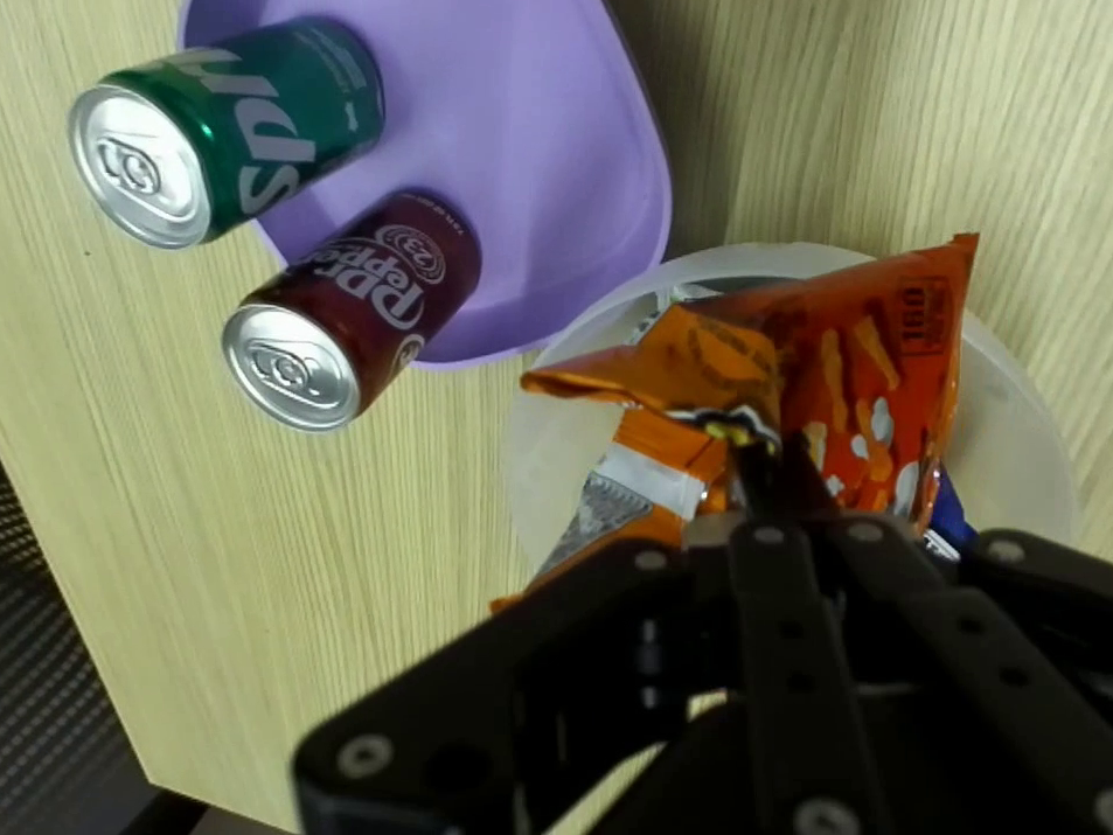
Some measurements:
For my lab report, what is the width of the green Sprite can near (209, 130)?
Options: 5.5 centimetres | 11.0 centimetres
5.5 centimetres
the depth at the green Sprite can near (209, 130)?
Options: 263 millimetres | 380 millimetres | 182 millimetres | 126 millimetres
263 millimetres
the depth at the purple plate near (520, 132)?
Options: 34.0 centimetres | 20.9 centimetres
34.0 centimetres
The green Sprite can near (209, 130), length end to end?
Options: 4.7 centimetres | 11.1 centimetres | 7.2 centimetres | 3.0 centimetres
11.1 centimetres
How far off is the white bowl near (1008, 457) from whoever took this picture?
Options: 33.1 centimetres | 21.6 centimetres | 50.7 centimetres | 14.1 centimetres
33.1 centimetres
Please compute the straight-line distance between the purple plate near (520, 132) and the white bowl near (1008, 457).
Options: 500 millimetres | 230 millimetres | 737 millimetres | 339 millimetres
230 millimetres
